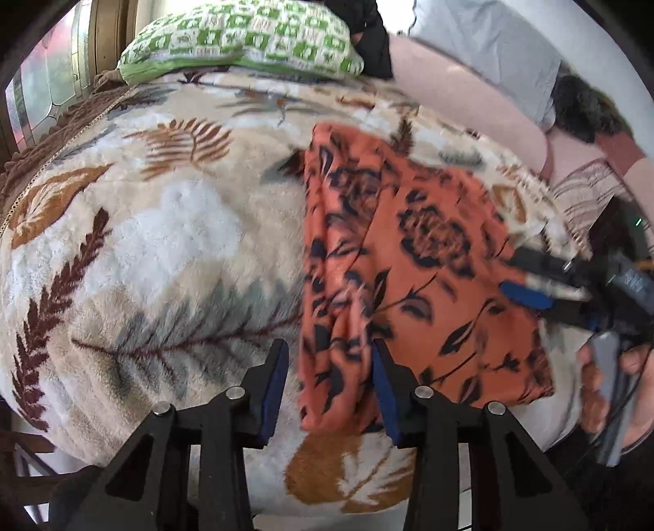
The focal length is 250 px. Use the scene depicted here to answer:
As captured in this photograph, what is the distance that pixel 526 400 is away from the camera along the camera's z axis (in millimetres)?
131

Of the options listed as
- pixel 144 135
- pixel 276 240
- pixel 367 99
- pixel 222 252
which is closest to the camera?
pixel 222 252

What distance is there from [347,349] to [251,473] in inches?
3.89

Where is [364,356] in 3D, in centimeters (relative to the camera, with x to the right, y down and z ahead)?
(1.8, 3.5, 11.4)

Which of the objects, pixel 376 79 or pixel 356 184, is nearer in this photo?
pixel 356 184

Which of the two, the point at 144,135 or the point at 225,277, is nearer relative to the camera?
the point at 225,277

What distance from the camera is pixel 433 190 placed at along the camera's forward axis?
21.1 centimetres

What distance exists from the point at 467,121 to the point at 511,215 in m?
0.333

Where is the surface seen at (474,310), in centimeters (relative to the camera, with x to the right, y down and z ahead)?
(10.4, 2.0, 15.3)

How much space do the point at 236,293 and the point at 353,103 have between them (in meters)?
0.388

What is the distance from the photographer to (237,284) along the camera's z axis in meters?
0.157

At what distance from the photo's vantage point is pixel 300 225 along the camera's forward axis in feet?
0.649

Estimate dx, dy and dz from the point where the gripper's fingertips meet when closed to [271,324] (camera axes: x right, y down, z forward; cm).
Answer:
(-3.4, -0.8, 2.3)

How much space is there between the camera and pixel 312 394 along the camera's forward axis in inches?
4.48

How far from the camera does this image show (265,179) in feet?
0.709

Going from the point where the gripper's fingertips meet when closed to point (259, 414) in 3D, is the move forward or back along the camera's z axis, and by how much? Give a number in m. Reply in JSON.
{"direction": "back", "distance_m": 0.061}

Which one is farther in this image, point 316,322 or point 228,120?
point 228,120

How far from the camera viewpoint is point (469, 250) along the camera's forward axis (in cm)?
18.4

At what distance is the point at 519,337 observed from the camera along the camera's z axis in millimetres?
156

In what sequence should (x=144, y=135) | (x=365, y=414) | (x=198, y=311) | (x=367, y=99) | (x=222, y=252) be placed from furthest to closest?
1. (x=367, y=99)
2. (x=144, y=135)
3. (x=222, y=252)
4. (x=198, y=311)
5. (x=365, y=414)

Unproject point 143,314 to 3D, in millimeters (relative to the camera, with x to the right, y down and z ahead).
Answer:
(-116, 21, 129)

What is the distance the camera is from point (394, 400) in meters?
0.076

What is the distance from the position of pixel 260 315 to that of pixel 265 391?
0.079m

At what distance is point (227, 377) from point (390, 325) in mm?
98

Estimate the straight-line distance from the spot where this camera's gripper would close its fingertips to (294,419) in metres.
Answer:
0.051

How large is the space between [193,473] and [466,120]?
81.5 centimetres

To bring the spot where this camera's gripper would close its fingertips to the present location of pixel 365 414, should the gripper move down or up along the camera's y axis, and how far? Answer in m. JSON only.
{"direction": "down", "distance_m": 0.033}
